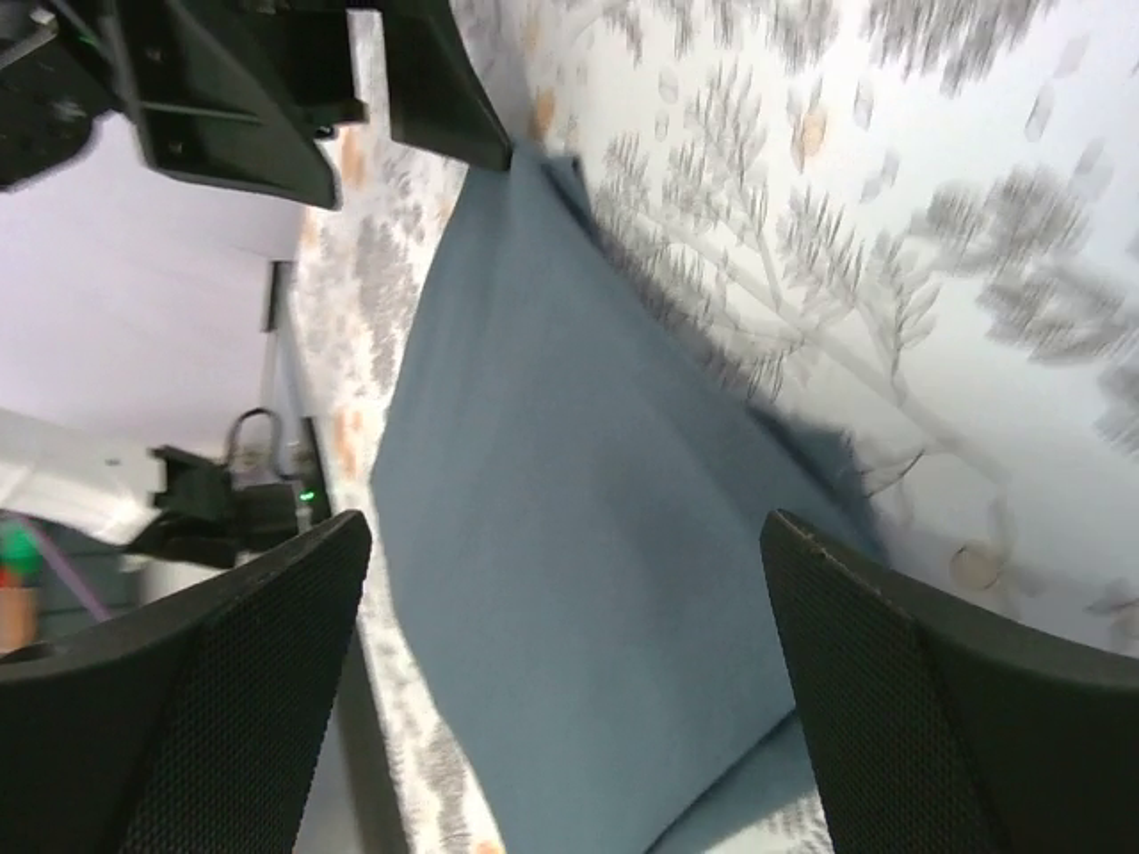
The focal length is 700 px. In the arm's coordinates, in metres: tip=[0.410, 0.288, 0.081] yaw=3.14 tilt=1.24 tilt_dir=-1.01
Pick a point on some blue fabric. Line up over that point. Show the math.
Blue fabric: pixel (575, 490)
Spot straight below the gripper: (731, 517)
Offset right in the picture: about -0.067 m
Offset up in the picture: about 0.005 m
Picture right, in the arm's axes = (cos(yaw), sin(yaw)) = (cos(3.14), sin(3.14)) = (-1.000, 0.002)
Picture up, in the arm's axes = (-sin(yaw), cos(yaw)) = (-0.002, -1.000)
Move = offset right * picture right + offset up * picture up = -0.067 * (-1.000, 0.002) + 0.005 * (-0.002, -1.000) = (0.067, -0.005) m
Goal = tip + move = (0.410, 0.288) + (0.067, -0.005) = (0.477, 0.283) m
Length of the move = sqrt(0.067^2 + (-0.005)^2) = 0.067 m
Lined up before the move (within 0.02 m)? 0.067 >= 0.02, so no
